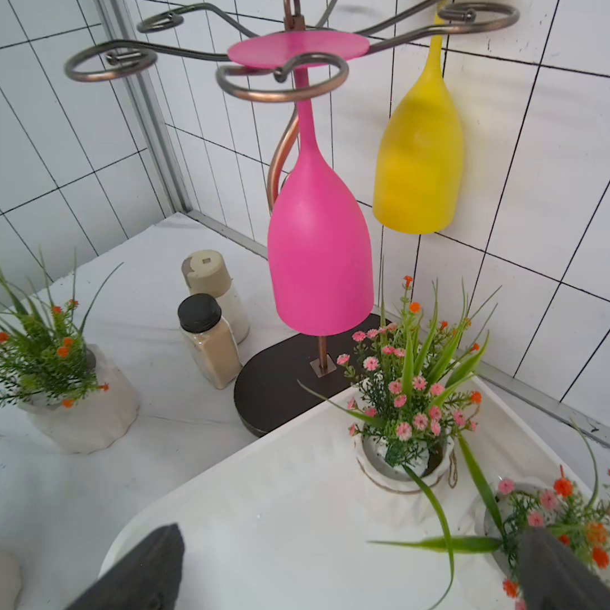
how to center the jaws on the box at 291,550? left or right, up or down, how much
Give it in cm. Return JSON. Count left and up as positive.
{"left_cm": 5.6, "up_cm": -23.2}

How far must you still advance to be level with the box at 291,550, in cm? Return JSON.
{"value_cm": 16.2}

